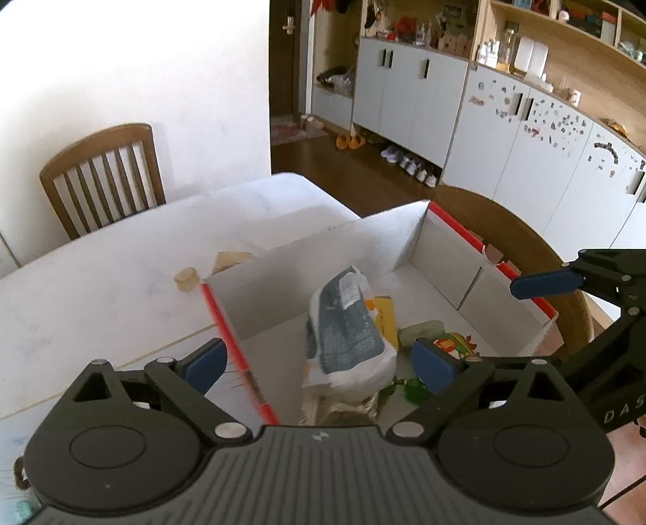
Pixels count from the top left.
- point x=537, y=121 distance from lens: 1180 mm
- the snack packet at x=454, y=343 distance from lens: 264 mm
- the plastic bag at x=343, y=327 distance from lens: 244 mm
- the table at x=101, y=283 distance from lens: 366 mm
